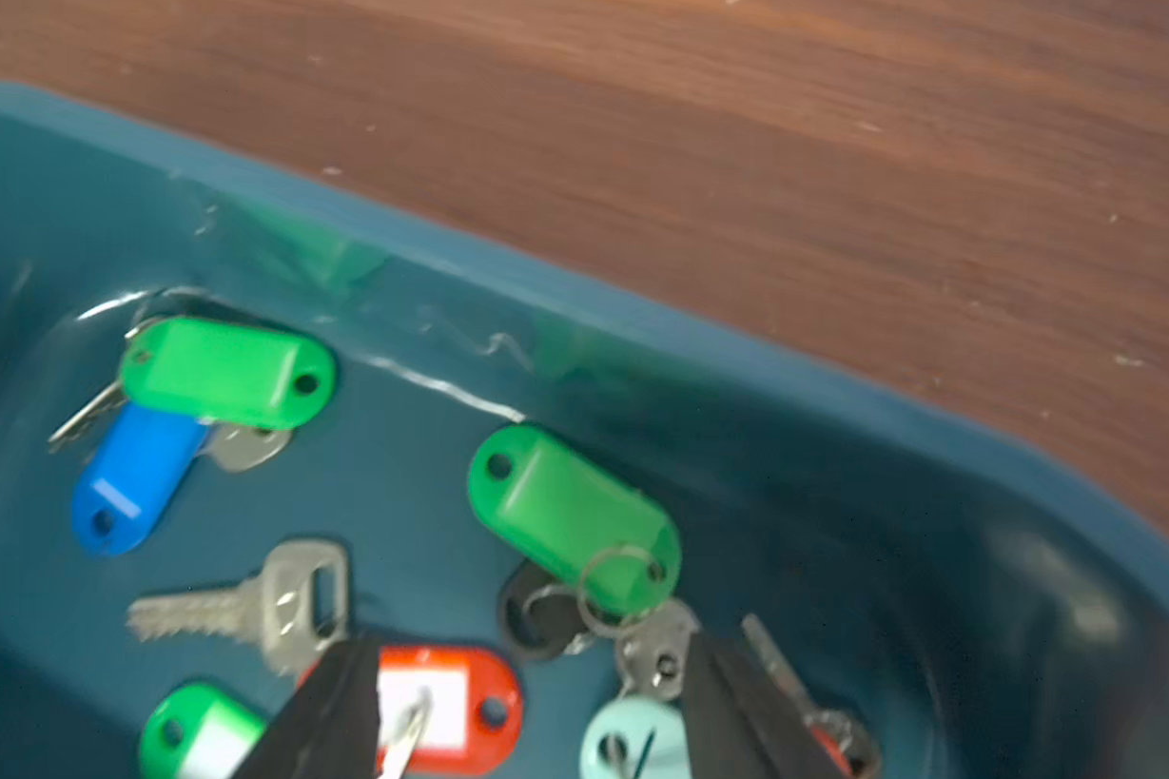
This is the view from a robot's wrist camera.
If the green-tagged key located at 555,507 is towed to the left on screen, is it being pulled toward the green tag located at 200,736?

yes

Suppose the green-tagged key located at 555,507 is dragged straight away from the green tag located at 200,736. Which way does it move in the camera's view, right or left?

right

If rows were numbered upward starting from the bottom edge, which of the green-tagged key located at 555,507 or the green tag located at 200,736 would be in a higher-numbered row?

the green-tagged key

